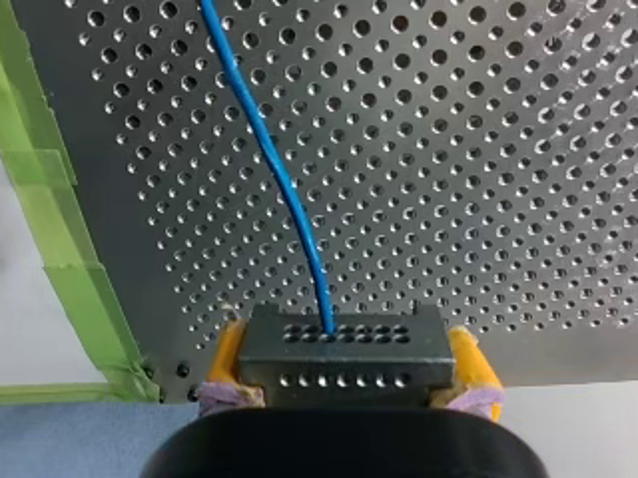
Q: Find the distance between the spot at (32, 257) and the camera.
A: 41.7 centimeters
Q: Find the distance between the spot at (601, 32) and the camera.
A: 30.4 centimeters
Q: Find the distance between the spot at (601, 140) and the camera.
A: 33.8 centimeters
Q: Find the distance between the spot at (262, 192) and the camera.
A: 37.3 centimeters
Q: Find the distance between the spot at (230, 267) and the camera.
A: 41.0 centimeters
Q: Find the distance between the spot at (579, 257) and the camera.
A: 39.1 centimeters
